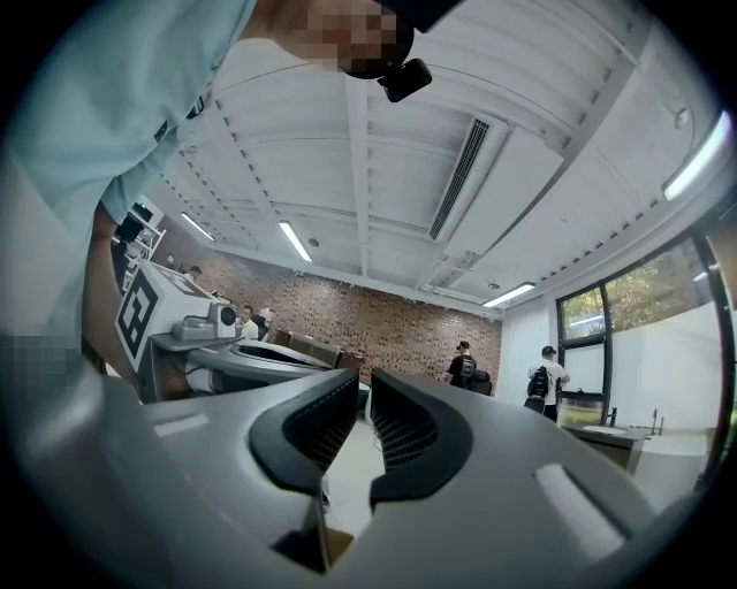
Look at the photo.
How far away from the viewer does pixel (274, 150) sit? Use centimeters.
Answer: 165.9 centimeters
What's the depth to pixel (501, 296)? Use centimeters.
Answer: 259.0 centimeters
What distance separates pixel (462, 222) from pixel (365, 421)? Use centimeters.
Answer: 314.4 centimeters
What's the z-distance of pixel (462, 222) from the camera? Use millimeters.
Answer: 1625 millimeters
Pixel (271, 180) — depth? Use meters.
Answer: 2.150 meters
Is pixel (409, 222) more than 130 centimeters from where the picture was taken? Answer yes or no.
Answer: Yes
